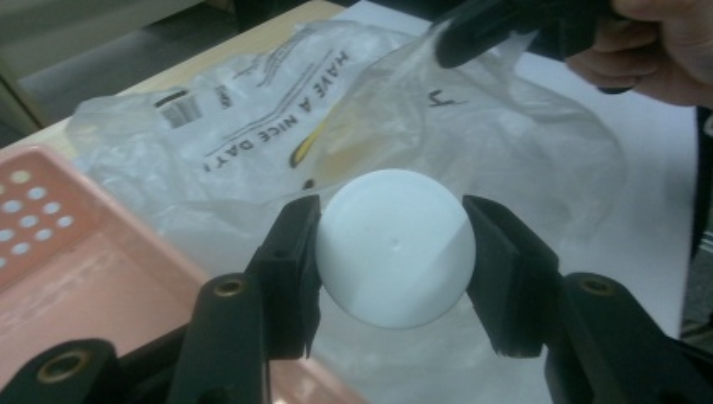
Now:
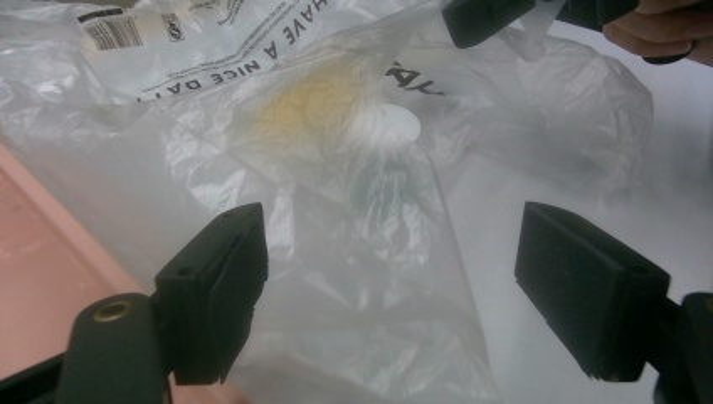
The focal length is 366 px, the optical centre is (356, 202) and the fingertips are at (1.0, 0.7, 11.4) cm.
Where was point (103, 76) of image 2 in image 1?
[177, 150]
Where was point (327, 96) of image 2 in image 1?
[360, 134]
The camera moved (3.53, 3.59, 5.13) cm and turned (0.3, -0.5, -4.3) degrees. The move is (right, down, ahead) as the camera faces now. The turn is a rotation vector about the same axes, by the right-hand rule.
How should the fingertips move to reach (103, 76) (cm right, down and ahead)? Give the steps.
Same point in image 1: (177, 150)
Lens distortion: small
Without the rotation = (177, 150) rotated by (-0.3, 0.5, 4.3) degrees = (185, 139)
Disparity in x = 185 - 103 = 82 px
Pixels from centre = 185 - 356 = -171 px
Depth = (focal length * move right - pixels from centre * move ahead) / disparity = (366 * 3.53 - (-171) * 5.13) / 82 = (1291.98 - (-877.23)) / 82 = 2169.21 / 82 = 26.5 cm
Right of the camera ≈ -18.6 cm
Down from the camera ≈ -9.2 cm
Offset = (right, down, depth) - fingertips = (-18.6, -9.2, 26.5) - (1.0, 0.7, 11.4) = (-19.6, -9.9, 15.1) cm
Between the fingers? no
